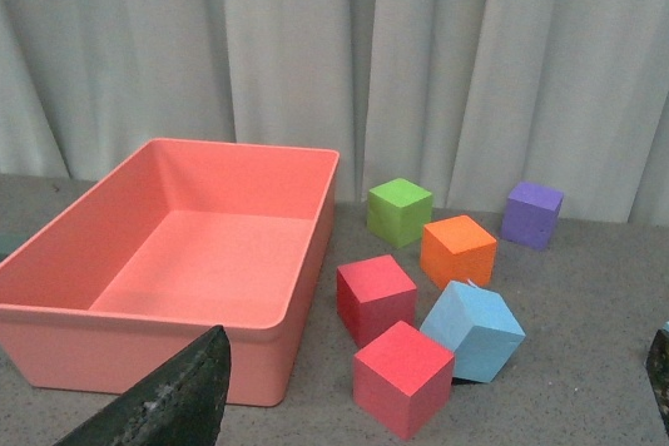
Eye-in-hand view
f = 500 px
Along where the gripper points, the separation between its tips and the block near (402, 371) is 21.3 centimeters.
